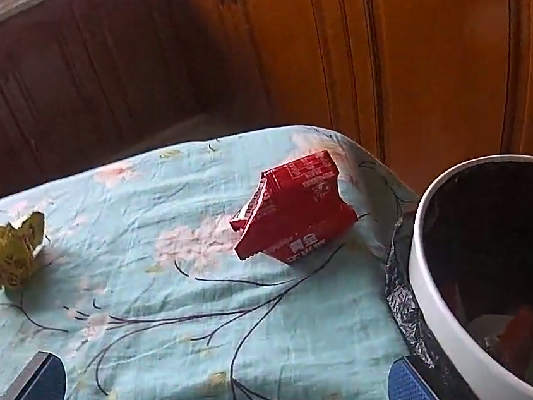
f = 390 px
If the left and right halves of the photo were swapped, would the yellow wrapper near 14,247 end up in the left half?
no

If I stand where the camera is, which way do I move my hand to go from the red wrapper near 295,210 to the yellow wrapper near 14,247, left or right?
left

